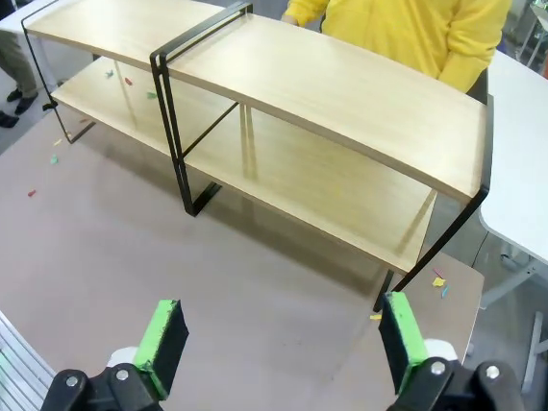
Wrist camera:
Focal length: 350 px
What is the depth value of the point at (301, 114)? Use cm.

Estimated at 36.1 cm.

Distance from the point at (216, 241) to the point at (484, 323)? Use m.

Somewhere around 1.437 m.

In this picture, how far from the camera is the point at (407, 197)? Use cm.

53.2 cm or so.

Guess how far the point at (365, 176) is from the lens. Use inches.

Estimated at 21.8 in.

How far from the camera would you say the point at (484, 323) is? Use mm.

That's 1395 mm.

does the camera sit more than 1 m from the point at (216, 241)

No.

